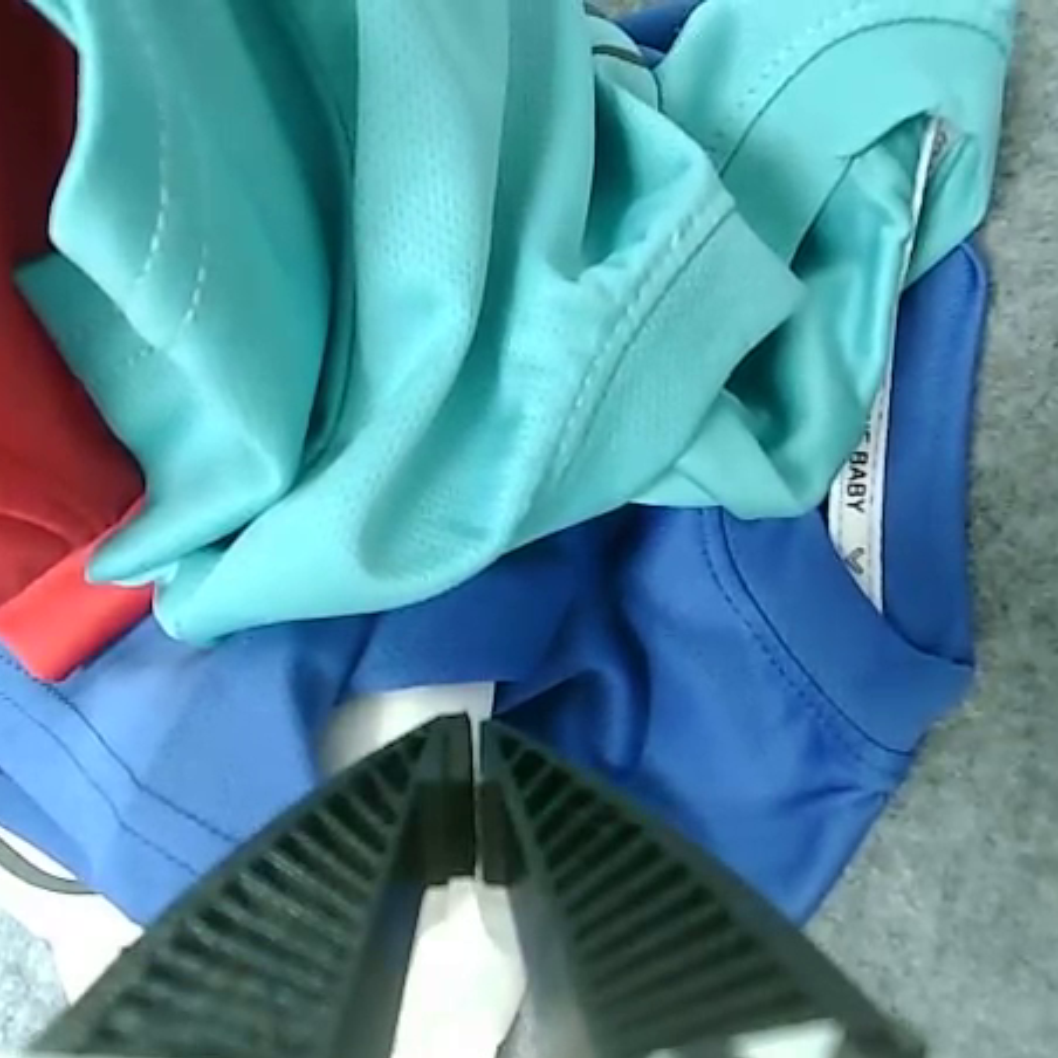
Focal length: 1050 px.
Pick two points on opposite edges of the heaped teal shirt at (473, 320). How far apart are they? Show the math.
True span ≈ 14.1 cm
Opposite edges: (43, 320), (892, 320)
Span in pixels = 892 - 43 = 849 px
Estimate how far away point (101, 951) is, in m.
0.218
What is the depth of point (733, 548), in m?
0.217
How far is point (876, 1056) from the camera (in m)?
0.077
